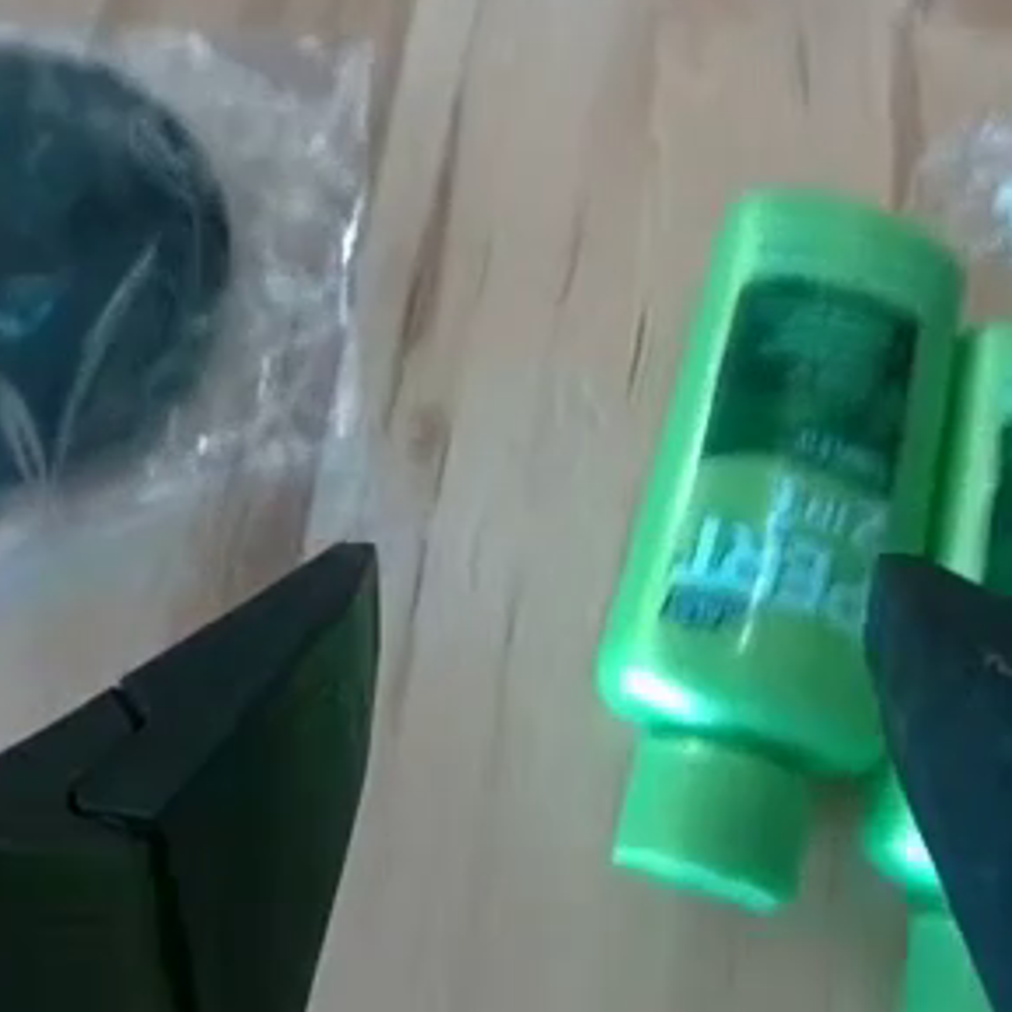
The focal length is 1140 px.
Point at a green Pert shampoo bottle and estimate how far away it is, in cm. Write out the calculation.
Position in the image: (789, 484)
Endpoints: (704, 892), (842, 198)
Span in pixels = sqrt((842 - 704)^2 + (892 - 198)^2) = 708 px
True span ≈ 10.0 cm
Distance = focal length * true span / span in pixels = 1140 * 10.0 / 708 = 16.1 cm
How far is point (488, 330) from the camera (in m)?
0.181
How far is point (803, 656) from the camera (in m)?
0.143
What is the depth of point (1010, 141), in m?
0.207
